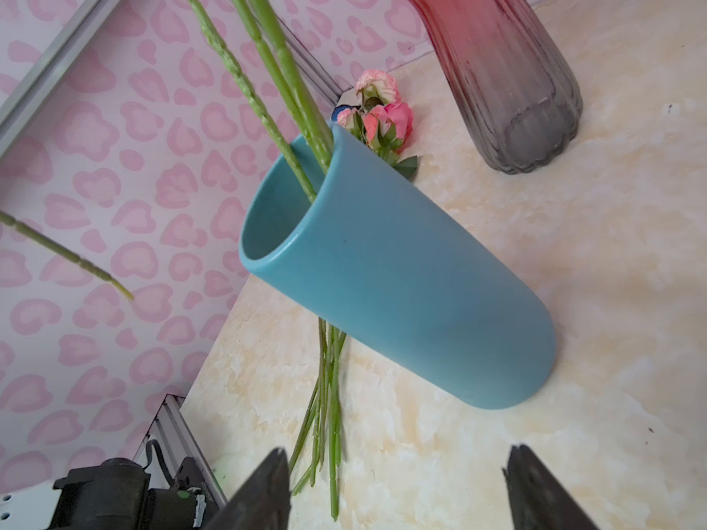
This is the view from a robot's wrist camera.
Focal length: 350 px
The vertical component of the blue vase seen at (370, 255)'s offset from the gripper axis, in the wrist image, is 28mm up.
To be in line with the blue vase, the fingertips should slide 9mm left.
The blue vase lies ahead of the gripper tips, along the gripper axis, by 68mm.
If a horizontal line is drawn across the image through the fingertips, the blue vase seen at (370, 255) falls above it.
